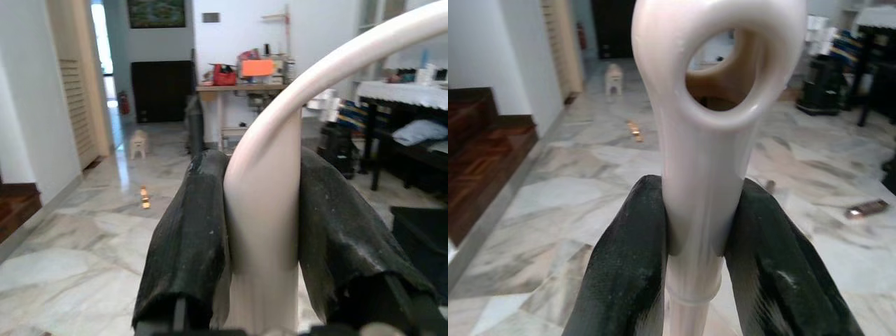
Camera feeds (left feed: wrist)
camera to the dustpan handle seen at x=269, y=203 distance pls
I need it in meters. 0.069 m, roughly.
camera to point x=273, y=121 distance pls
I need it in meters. 0.062 m, roughly.
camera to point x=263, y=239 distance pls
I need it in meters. 0.074 m, roughly.
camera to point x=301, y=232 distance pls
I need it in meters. 0.072 m, roughly.
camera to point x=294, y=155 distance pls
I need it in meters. 0.064 m, roughly.
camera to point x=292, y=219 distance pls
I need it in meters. 0.071 m, roughly.
